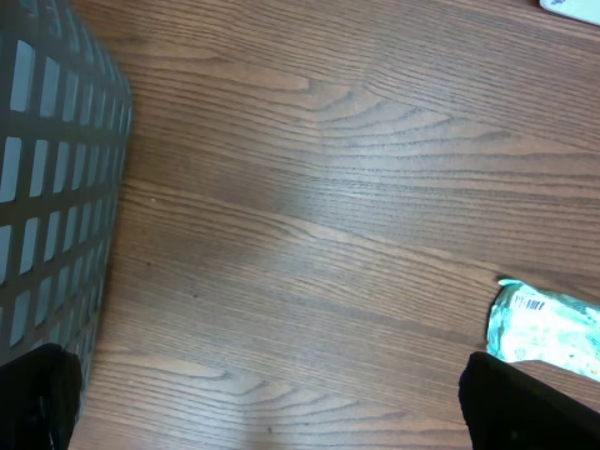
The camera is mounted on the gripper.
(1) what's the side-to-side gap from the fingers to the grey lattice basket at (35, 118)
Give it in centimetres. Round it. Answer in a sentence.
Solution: The lateral move that lines the hand up with the grey lattice basket at (35, 118) is 10 cm left.
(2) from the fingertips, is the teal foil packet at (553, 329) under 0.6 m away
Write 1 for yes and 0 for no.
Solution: 1
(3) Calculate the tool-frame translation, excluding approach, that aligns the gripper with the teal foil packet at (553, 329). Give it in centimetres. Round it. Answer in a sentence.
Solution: The sideways and vertical offset from the gripper's axis to the teal foil packet at (553, 329) is 26 cm right and 17 cm down.
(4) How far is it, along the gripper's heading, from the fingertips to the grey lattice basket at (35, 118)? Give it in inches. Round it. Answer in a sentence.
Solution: In the pointing direction, the distance still to close between the jaws and the grey lattice basket at (35, 118) is 4 in.
